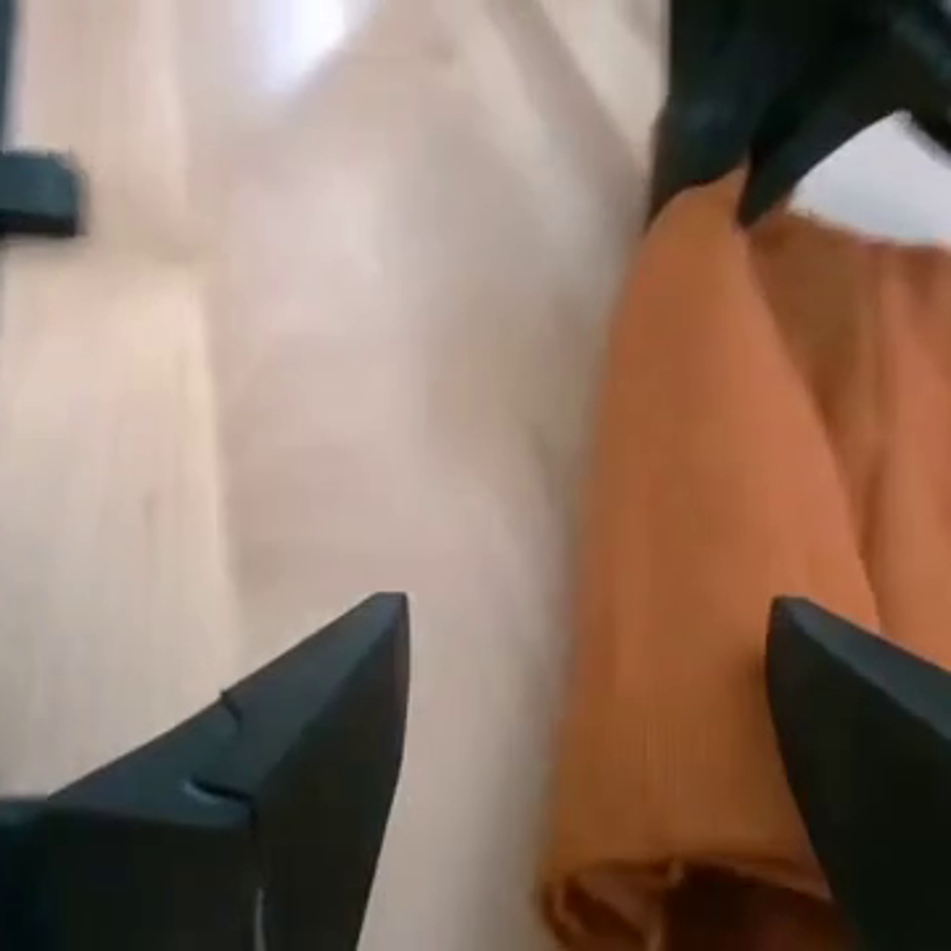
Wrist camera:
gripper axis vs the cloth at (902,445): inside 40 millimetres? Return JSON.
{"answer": false}
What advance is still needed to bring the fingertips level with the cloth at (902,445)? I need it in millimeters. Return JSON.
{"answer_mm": 103}
